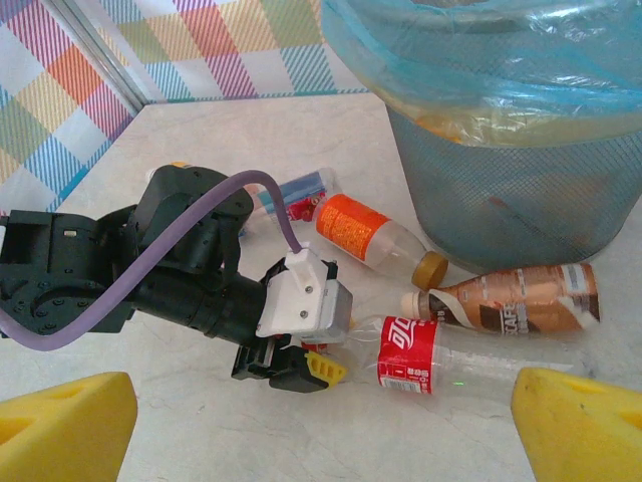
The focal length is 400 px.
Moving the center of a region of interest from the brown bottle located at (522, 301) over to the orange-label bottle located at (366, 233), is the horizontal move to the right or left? left
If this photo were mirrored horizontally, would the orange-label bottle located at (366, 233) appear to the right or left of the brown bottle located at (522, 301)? right
